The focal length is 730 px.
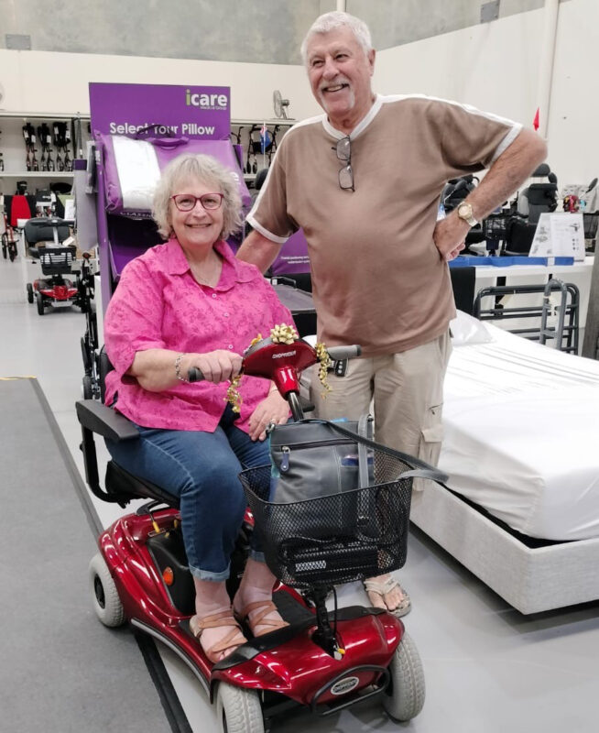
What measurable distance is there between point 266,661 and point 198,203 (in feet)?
4.06

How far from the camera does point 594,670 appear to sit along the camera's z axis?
218 cm

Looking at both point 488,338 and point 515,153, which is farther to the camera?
point 488,338

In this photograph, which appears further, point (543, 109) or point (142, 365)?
point (543, 109)

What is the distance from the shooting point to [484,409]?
2.88m

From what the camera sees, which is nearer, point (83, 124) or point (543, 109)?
point (543, 109)

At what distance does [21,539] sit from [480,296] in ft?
9.69

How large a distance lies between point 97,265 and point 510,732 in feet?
13.9

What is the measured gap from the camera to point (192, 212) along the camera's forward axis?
2.09m

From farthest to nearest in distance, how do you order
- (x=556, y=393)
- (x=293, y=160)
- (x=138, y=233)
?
(x=138, y=233) → (x=556, y=393) → (x=293, y=160)

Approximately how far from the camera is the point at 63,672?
7.05 feet

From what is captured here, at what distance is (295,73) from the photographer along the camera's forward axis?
44.5 ft

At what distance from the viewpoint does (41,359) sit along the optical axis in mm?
5820

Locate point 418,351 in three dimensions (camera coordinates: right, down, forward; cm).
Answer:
(37, -5, 228)

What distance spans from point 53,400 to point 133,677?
2960 mm

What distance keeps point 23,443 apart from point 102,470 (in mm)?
584

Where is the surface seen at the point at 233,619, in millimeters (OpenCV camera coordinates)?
(-180, 688, 1982)

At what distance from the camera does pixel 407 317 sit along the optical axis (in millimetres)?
2238

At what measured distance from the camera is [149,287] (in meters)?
2.05

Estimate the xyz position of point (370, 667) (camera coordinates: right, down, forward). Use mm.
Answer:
(173, 733, 1778)

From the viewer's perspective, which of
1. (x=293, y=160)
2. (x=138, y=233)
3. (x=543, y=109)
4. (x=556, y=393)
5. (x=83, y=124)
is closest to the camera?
(x=293, y=160)

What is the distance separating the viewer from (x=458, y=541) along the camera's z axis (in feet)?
8.57
